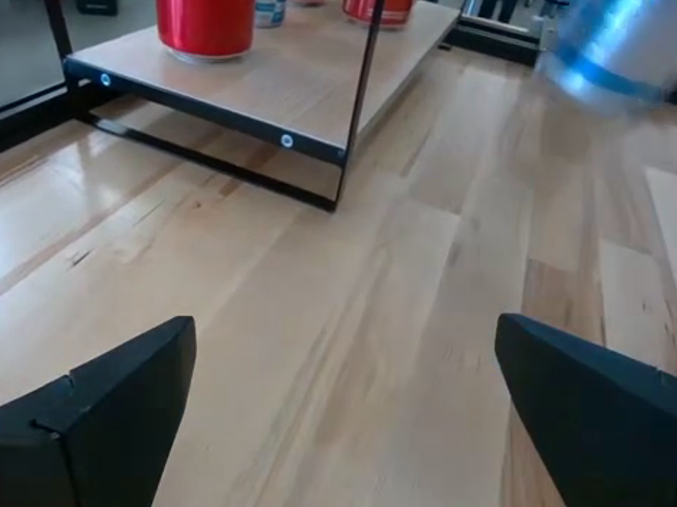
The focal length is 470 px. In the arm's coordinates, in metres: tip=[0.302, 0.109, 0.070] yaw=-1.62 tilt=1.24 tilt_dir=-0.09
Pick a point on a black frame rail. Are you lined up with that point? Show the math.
Black frame rail: pixel (79, 71)
Going straight down, the gripper lands at: (306, 494)
Gap right in the picture ≈ -0.157 m
Gap up in the picture ≈ 0.237 m
Picture right, in the arm's axes = (cos(yaw), sin(yaw)) = (cos(-1.62), sin(-1.62)) = (-0.049, -0.999)
Picture up, in the arm's axes = (-sin(yaw), cos(yaw)) = (0.999, -0.049)
Move = gap right × picture right + gap up × picture up = -0.157 × (-0.049, -0.999) + 0.237 × (0.999, -0.049) = (0.244, 0.145) m
Goal = tip + move = (0.302, 0.109) + (0.244, 0.145) = (0.546, 0.254) m
Distance to move = √(0.244² + 0.145²) = 0.284 m
Lined up (within 0.02 m)? 0.284 ≥ 0.02, so no
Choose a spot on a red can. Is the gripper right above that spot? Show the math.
Red can: pixel (204, 20)
Going straight down, the gripper lands at: (306, 494)
Gap right in the picture ≈ -0.079 m
Gap up in the picture ≈ 0.255 m
Picture right, in the arm's axes = (cos(yaw), sin(yaw)) = (cos(-1.62), sin(-1.62)) = (-0.049, -0.999)
Picture up, in the arm's axes = (-sin(yaw), cos(yaw)) = (0.999, -0.049)
Move = gap right × picture right + gap up × picture up = -0.079 × (-0.049, -0.999) + 0.255 × (0.999, -0.049) = (0.259, 0.066) m
Goal = tip + move = (0.302, 0.109) + (0.259, 0.066) = (0.561, 0.175) m
Distance to move = √(0.259² + 0.066²) = 0.267 m
Lined up (within 0.02 m)? 0.267 ≥ 0.02, so no
